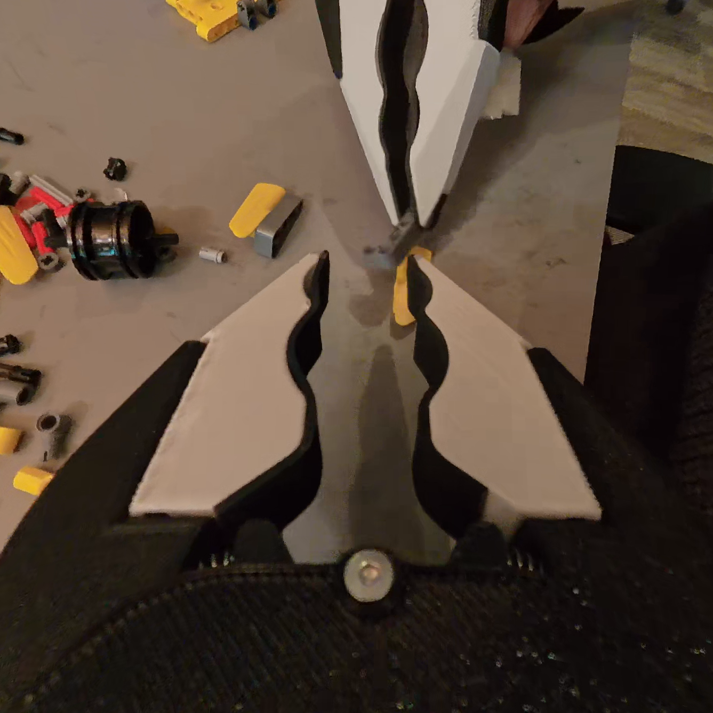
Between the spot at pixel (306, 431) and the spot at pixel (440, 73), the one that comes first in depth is the spot at pixel (306, 431).
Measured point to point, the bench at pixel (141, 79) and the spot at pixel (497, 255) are 202 mm apart.
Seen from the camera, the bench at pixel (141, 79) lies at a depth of 210 mm.
